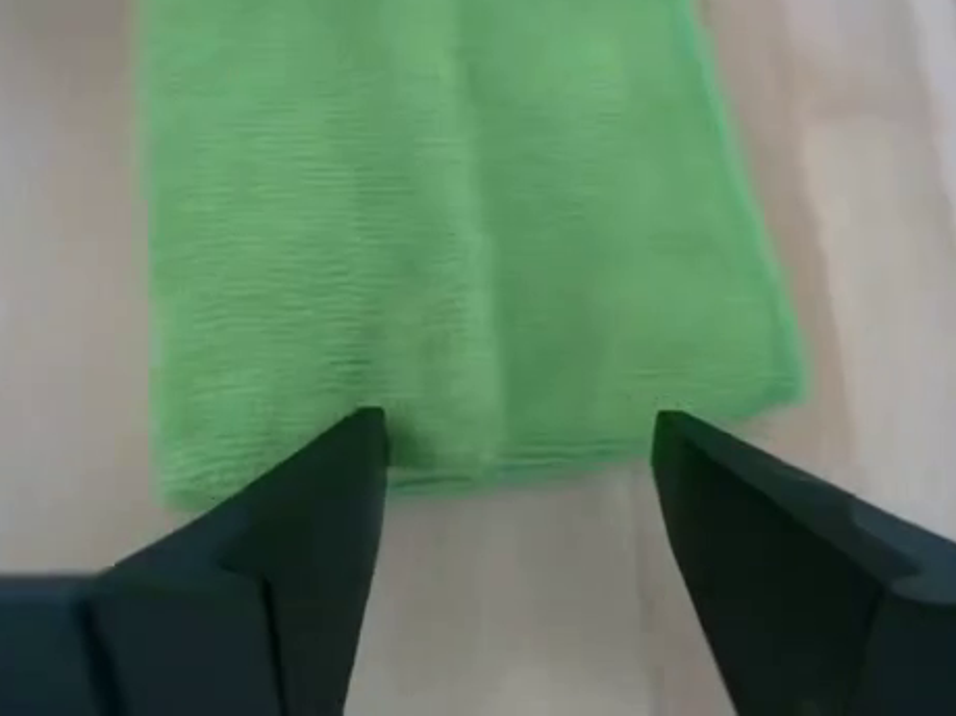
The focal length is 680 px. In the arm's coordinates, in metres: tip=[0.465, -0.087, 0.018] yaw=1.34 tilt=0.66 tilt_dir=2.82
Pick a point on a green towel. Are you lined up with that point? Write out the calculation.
Green towel: at (459, 246)
Where the gripper would land, going straight down: (501, 466)
Error right in the picture: about -0.008 m
Error up in the picture: about 0.040 m
Picture right, in the arm's axes = (cos(yaw), sin(yaw)) = (cos(1.34), sin(1.34)) = (0.229, 0.973)
Picture up, in the arm's axes = (-sin(yaw), cos(yaw)) = (-0.973, 0.229)
Move = error right * picture right + error up * picture up = -0.008 * (0.229, 0.973) + 0.040 * (-0.973, 0.229) = (-0.041, 0.001) m
New position = tip + move = (0.465, -0.087) + (-0.041, 0.001) = (0.424, -0.086) m
Distance to move = sqrt((-0.041)^2 + 0.001^2) = 0.041 m
Lined up (within 0.02 m)? 0.041 >= 0.02, so no
